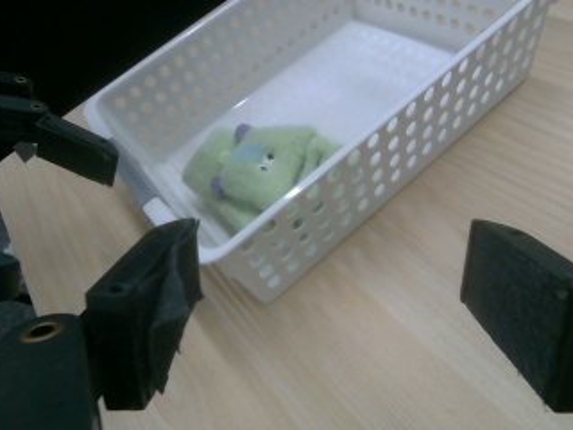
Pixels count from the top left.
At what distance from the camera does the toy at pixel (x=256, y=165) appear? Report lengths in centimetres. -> 25.7 cm.
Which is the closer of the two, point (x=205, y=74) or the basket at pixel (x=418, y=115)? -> The basket at pixel (x=418, y=115).
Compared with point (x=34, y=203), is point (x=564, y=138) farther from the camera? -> No.
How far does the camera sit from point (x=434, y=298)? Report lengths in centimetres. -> 22.2 cm.
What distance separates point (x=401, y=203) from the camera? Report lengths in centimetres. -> 26.2 cm.
